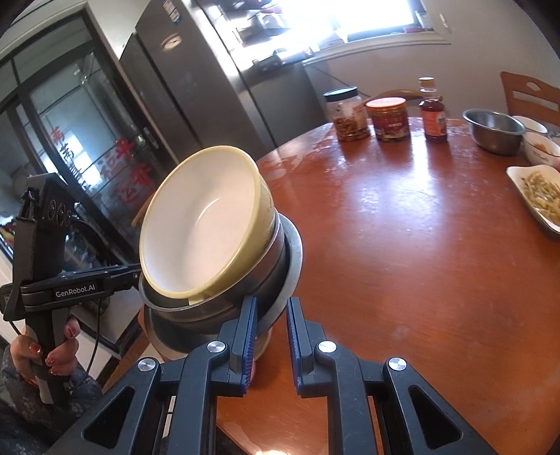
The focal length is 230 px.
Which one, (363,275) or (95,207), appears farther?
(95,207)

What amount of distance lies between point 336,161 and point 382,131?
0.14m

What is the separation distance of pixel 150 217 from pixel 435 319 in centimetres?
28.3

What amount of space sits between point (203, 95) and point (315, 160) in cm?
79.5

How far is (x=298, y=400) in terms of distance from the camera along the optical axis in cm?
17.0

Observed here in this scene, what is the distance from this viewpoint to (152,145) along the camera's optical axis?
59.76 inches

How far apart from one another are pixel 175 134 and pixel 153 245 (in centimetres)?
148.5

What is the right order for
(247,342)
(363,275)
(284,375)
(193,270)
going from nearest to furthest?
(247,342), (193,270), (284,375), (363,275)

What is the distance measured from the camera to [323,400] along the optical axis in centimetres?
16.3

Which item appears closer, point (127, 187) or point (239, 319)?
point (239, 319)

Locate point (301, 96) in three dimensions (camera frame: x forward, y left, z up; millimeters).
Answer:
(1174, -127, 768)

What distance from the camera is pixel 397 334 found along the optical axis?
184 millimetres

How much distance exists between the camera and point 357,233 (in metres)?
0.31

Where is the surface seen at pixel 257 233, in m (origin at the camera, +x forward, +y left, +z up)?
(0.118, 0.011, -0.003)

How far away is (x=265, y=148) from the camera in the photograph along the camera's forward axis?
1.03 meters

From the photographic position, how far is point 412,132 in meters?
0.48

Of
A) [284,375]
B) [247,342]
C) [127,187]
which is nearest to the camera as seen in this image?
[247,342]

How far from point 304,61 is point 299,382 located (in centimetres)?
158.1

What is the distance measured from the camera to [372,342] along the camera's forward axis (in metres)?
0.19

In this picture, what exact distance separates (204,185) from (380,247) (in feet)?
0.73

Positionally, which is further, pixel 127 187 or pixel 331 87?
pixel 127 187

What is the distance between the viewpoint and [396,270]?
240mm

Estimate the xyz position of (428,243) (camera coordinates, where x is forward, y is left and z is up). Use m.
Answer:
(0.245, -0.189, -0.016)
